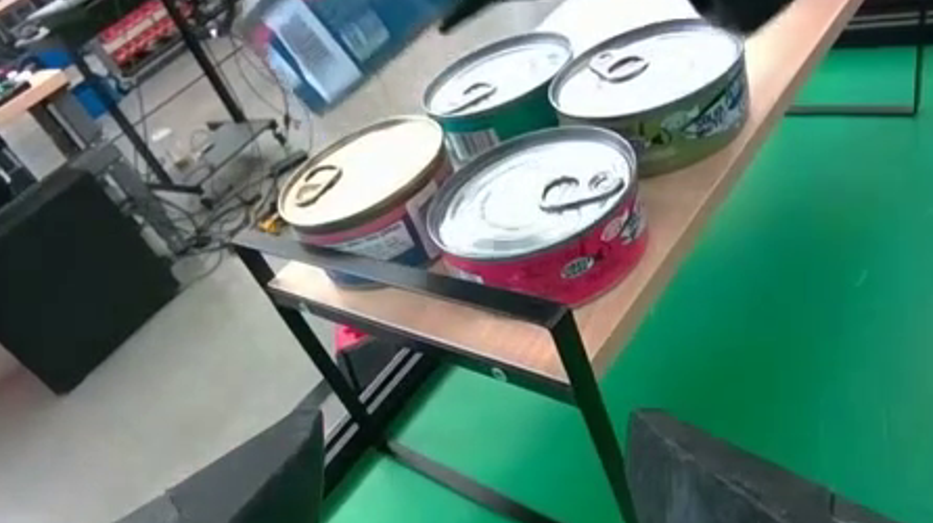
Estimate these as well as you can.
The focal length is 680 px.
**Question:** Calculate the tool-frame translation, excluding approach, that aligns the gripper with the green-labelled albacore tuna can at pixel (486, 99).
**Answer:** Go 0.025 meters to the right and 0.042 meters up.

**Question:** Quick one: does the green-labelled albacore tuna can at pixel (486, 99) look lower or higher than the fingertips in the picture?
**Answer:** The green-labelled albacore tuna can at pixel (486, 99) is higher in the picture.

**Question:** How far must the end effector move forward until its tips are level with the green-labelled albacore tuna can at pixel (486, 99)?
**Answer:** 0.274 meters or so.

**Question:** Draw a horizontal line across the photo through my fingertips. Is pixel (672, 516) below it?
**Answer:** Yes.

